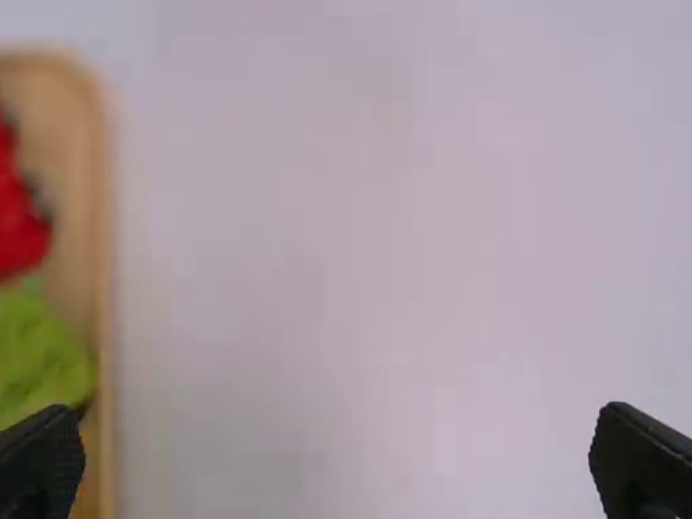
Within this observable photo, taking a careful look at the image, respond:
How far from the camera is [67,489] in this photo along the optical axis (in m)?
0.09

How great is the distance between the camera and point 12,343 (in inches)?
8.03

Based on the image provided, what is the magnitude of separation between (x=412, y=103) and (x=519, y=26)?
9.1cm

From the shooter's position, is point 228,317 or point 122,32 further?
point 122,32

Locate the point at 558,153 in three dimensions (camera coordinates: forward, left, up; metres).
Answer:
(0.298, -0.120, 0.060)

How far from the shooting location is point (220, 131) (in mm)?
267

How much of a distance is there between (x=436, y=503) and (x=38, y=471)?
0.650 ft

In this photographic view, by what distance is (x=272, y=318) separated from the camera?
0.25m

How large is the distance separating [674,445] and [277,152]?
8.83 inches

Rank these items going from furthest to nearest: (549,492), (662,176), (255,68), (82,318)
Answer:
(662,176)
(255,68)
(549,492)
(82,318)

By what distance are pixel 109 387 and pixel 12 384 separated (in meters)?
0.04

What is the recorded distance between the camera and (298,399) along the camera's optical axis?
0.794 ft

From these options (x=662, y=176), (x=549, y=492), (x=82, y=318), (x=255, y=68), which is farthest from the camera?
(x=662, y=176)

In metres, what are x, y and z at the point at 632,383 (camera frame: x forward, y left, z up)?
(0.272, -0.144, -0.062)

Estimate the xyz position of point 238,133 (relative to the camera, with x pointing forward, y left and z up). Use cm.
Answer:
(26.8, 5.5, 6.4)

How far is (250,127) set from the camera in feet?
0.89

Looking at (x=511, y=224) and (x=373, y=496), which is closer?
(x=373, y=496)

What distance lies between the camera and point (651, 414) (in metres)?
0.27

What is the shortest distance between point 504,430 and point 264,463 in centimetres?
11.2

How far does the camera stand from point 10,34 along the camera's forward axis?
0.854 feet

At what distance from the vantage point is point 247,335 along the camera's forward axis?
245mm

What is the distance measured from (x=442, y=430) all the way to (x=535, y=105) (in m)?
0.19

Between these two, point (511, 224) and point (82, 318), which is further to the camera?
point (511, 224)
